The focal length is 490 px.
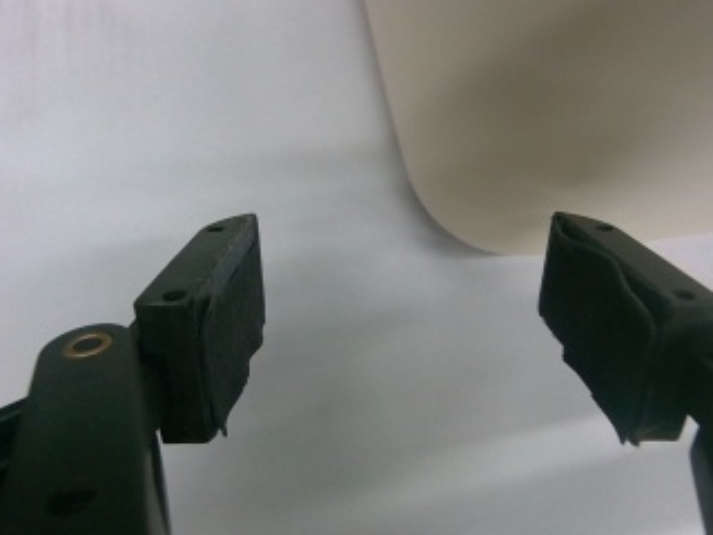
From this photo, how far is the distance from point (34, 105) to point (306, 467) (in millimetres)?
136

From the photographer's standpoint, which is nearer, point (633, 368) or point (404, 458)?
point (633, 368)

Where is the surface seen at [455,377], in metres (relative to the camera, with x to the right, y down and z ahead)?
(0.030, 0.033, 0.143)

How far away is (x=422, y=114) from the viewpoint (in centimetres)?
16.3

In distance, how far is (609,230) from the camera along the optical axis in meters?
0.097

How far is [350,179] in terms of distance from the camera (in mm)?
157

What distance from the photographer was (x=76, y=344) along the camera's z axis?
74 millimetres

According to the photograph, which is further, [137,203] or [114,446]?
[137,203]

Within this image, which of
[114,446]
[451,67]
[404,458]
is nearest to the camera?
[114,446]

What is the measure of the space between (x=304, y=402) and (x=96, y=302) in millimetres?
65

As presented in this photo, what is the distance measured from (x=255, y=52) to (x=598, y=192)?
0.127 m

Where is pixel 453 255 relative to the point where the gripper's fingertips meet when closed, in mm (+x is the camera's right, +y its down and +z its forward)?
(18, -11, 41)

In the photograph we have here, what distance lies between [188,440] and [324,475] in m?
0.062

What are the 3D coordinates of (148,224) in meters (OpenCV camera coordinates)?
(-0.062, -0.013, 0.145)

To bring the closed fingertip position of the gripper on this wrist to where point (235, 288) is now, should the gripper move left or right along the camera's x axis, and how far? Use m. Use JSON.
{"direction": "left", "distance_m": 0.035}

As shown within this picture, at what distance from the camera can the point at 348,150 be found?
0.160 m

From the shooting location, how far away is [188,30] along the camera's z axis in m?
0.166

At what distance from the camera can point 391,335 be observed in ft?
0.474

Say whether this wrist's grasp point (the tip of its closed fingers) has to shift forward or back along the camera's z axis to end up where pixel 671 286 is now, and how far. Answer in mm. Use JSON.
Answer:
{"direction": "back", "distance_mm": 37}

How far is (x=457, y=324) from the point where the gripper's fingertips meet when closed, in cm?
4.1

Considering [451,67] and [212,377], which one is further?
[451,67]

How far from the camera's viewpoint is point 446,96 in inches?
6.53

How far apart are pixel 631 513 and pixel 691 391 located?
0.292 feet

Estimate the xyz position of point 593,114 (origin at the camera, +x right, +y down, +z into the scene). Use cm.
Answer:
(8.5, -5.5, 17.0)

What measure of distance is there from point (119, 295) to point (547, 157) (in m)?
0.143

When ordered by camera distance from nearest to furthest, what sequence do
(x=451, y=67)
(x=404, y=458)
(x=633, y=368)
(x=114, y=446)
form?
(x=114, y=446) < (x=633, y=368) < (x=404, y=458) < (x=451, y=67)

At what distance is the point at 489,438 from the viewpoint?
0.140 meters
